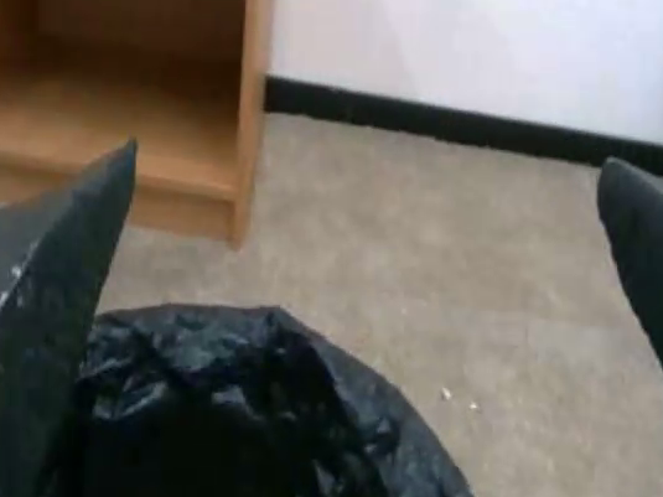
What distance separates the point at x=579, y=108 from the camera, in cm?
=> 107.0 cm.
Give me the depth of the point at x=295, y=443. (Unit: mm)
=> 314 mm.
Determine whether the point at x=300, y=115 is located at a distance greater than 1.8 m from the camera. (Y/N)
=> N.
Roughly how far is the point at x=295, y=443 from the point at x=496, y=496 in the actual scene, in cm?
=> 37.7 cm.
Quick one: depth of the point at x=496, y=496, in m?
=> 0.624 m.
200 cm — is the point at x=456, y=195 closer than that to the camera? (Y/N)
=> Y.
